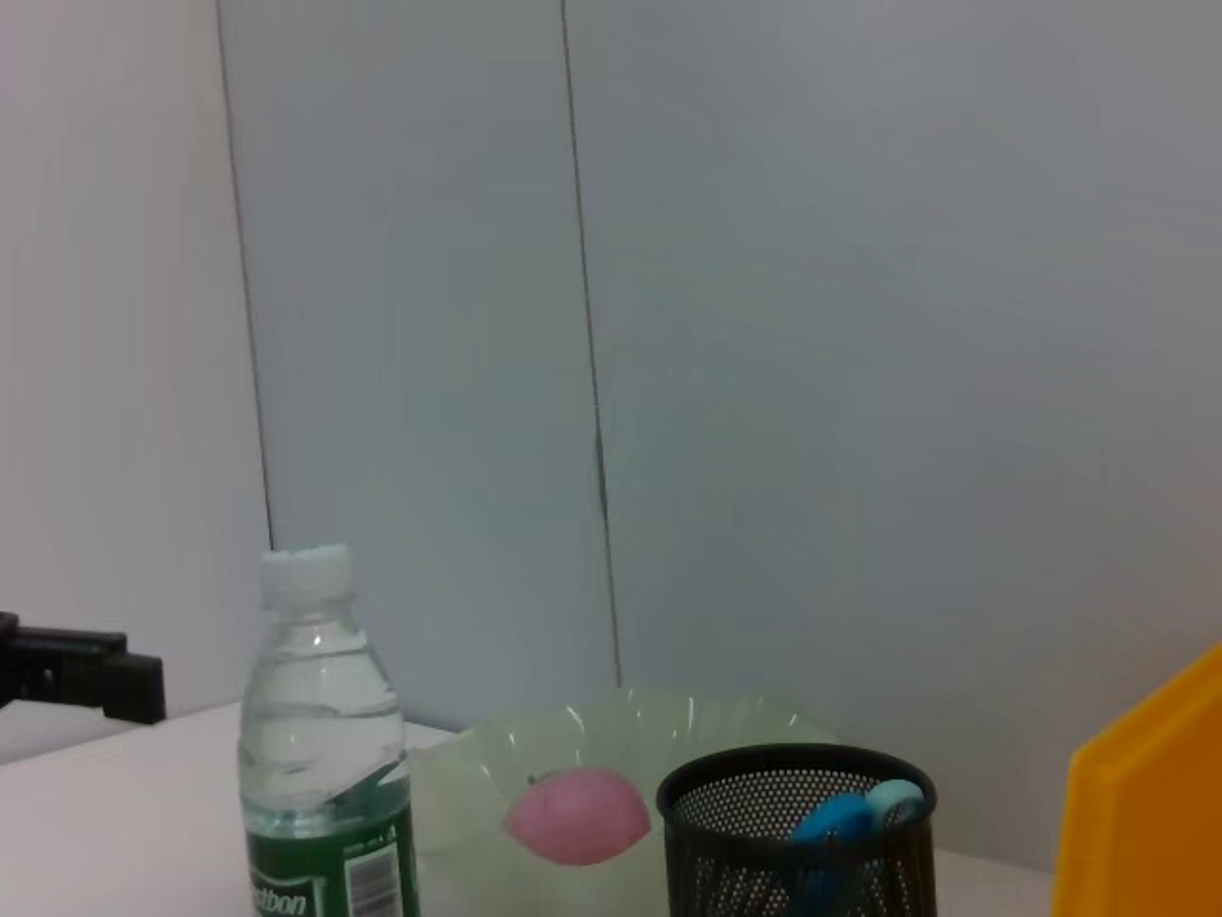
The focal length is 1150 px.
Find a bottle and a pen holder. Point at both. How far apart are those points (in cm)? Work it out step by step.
Bottle: pixel (319, 749), depth ≈ 40.8 cm
Pen holder: pixel (732, 807), depth ≈ 38.1 cm
Difference in the image plane ≈ 14.3 cm
Depth difference = 40.8 - 38.1 = 2.7 cm
Straight-line distance = √(difference in the image plane² + depth difference²) = √(14.3² + 2.7²) = 14.6 cm
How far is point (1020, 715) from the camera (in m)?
0.51
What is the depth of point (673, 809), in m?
0.36
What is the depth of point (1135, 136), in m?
0.46
